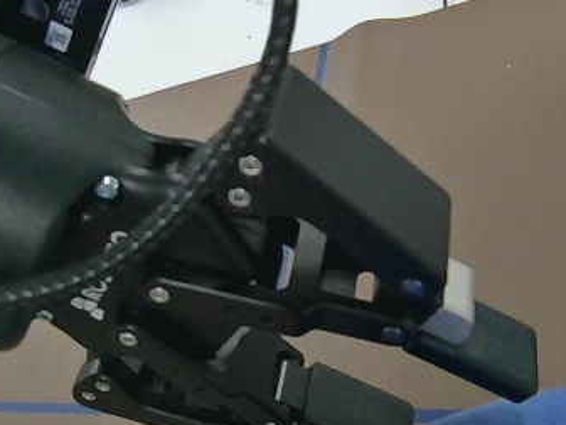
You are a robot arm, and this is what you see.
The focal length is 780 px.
- Find the distance between the spot at pixel x=536, y=24 and the spot at pixel x=523, y=213. In mm, please. Answer in JSON.
- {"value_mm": 191}
- What is the depth value of the spot at pixel x=536, y=24 (mm)? Answer in JSON.
- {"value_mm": 700}
- Quick sanity check: the spot at pixel x=176, y=402 more than 140 millimetres out from the camera? Answer in JSON.
- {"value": true}
- How far apart are the spot at pixel x=159, y=142 and the spot at pixel x=396, y=263 in real space, point to point (mm)? Answer in JSON.
- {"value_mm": 65}
- I need to know: is the spot at pixel x=159, y=142 over 330 millimetres from the camera? Answer in JSON.
- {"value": false}
- So is the spot at pixel x=181, y=32 further from the camera than 2800 millimetres, would you say? Answer in JSON.
- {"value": false}
- Nearer to camera: the spot at pixel x=523, y=213, or the spot at pixel x=396, y=263? Answer in JSON.
- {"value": "spot at pixel x=396, y=263"}
- Looking at this photo, what's the depth of the spot at pixel x=154, y=228 (mm)? Answer in JSON.
- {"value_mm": 172}
